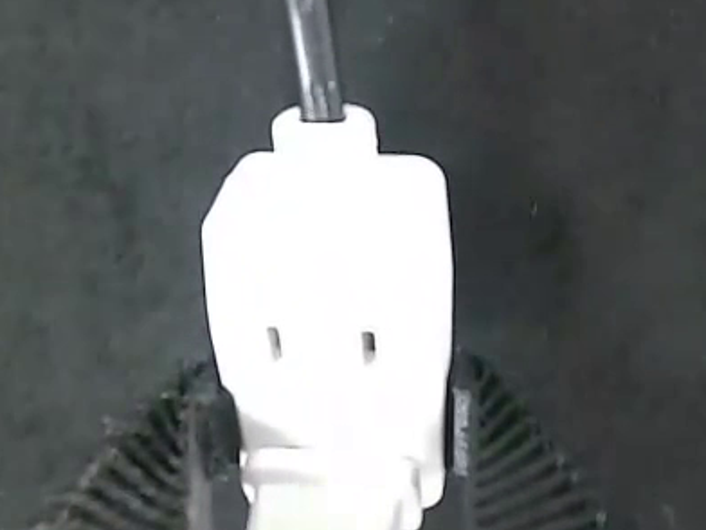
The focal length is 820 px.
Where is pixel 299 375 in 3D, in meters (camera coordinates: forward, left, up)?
(0.113, 0.007, -0.015)

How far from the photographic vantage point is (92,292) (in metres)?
0.146

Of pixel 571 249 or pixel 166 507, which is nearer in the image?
pixel 166 507

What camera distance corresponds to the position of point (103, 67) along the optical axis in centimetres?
13.4

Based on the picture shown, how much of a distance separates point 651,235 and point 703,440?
1.77 inches

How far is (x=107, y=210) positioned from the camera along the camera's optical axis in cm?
14.2

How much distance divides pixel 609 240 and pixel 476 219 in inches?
0.97

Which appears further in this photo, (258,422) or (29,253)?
(29,253)

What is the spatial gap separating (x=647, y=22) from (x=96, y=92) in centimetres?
9.1

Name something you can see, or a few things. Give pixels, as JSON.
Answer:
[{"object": "white outlet socket", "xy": [323, 265]}]

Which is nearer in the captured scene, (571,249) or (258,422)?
(258,422)

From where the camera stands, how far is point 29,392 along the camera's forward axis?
0.152 meters

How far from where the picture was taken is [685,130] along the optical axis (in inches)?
5.51

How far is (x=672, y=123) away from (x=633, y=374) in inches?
1.88

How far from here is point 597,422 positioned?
158 millimetres

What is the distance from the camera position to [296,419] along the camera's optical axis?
11.6cm

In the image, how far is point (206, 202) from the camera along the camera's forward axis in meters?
0.142

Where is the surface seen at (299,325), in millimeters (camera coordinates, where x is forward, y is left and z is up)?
(110, 7, -8)
